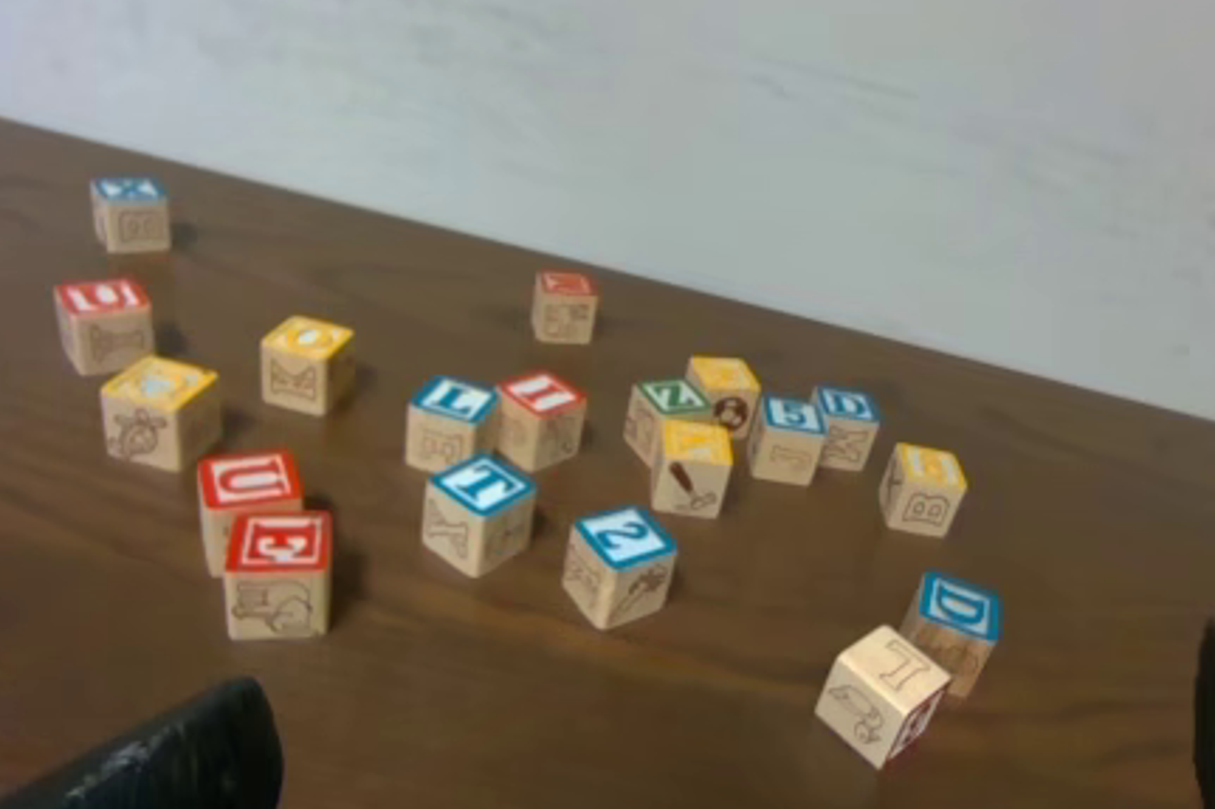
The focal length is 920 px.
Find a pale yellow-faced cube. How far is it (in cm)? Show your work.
Position in the image: (308, 362)
Endpoints: (308, 319), (308, 412)
Apparent size = 412 − 319 = 93 px
Actual size ≈ 4.1 cm
Depth = focal length × actual size / apparent size = 920 × 4.1 / 93 = 40.6 cm
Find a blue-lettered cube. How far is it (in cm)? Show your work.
Position in the image: (477, 491)
Endpoints: (471, 576), (486, 458)
Apparent size = √((486 − 471)² + (576 − 458)²) = 119 px
Actual size ≈ 4.4 cm
Depth = focal length × actual size / apparent size = 920 × 4.4 / 119 = 34.0 cm
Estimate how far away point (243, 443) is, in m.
0.38
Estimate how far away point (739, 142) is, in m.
0.57
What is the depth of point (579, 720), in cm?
30.1
